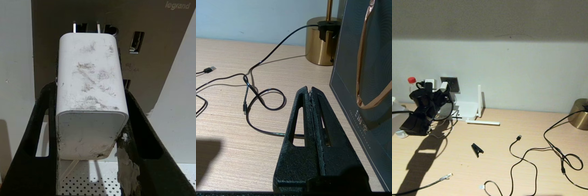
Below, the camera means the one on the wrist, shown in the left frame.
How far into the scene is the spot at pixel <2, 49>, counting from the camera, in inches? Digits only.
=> 5.2
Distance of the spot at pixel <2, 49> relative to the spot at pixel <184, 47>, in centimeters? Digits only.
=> 11.4
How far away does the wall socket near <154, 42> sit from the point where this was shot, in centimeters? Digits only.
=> 13.2
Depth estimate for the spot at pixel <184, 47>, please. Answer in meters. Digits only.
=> 0.148
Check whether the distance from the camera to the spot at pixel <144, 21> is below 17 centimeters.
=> Yes.
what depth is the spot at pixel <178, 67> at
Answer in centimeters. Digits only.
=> 15.7
